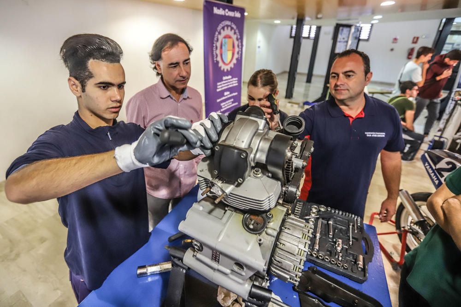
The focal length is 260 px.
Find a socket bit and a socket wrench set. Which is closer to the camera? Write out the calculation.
Socket bit: at (154, 269), depth ≈ 76.3 cm
Socket wrench set: at (335, 240), depth ≈ 84.2 cm
Comparison: 76.3 < 84.2
Closer to the camera: socket bit
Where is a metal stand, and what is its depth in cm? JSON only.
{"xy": [385, 251], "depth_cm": 135.4}
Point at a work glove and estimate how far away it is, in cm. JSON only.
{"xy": [155, 146], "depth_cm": 55.4}
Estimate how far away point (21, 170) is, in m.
0.540
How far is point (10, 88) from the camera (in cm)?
73.7
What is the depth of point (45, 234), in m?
1.434
